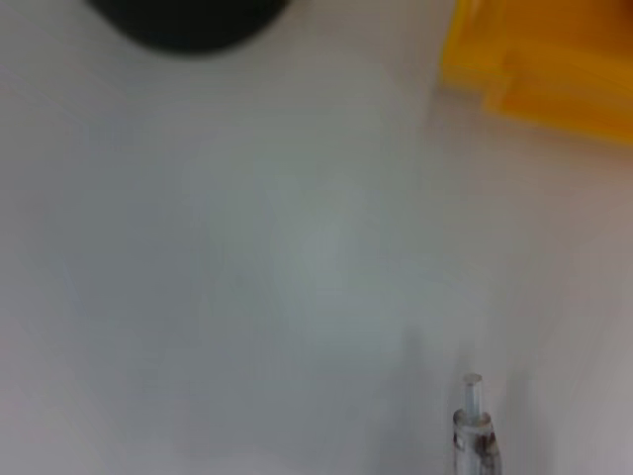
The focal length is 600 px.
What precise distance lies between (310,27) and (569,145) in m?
0.092

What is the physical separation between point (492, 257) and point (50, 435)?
160 mm

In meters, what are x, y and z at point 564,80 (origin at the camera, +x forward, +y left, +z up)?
(0.146, -0.058, 0.038)

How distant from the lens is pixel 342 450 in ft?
0.654

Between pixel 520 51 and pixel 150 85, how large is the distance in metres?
0.121

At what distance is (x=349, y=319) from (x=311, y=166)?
52 millimetres

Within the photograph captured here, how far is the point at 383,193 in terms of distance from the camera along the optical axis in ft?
0.648

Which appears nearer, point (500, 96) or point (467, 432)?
point (500, 96)

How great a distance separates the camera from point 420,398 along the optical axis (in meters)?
0.198

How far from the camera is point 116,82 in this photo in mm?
202

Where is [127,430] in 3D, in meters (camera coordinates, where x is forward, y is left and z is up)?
(0.203, 0.066, -0.065)

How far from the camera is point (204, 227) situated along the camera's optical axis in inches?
7.92

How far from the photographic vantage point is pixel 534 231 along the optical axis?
7.68 inches

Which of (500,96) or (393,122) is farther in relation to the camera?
(393,122)

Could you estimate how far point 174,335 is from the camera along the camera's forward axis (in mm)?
202

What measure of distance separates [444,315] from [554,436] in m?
0.052

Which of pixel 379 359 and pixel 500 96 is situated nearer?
pixel 500 96

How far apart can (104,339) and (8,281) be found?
3.8cm

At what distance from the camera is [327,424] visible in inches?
7.86

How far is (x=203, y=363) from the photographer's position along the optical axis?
20.2 centimetres

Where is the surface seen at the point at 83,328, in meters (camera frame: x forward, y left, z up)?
(0.204, 0.081, -0.030)
